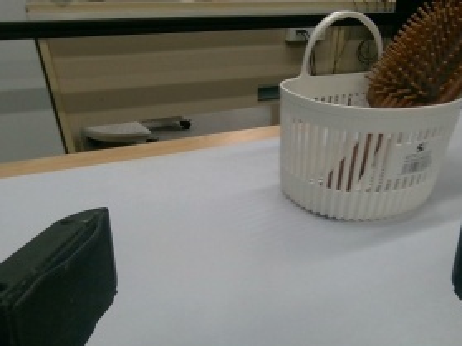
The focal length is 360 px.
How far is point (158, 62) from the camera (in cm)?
134.5
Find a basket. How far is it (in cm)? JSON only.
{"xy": [360, 153], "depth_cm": 27.0}
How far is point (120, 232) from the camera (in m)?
0.29
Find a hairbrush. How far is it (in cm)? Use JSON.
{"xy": [426, 67], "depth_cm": 31.1}
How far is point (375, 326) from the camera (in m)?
0.21
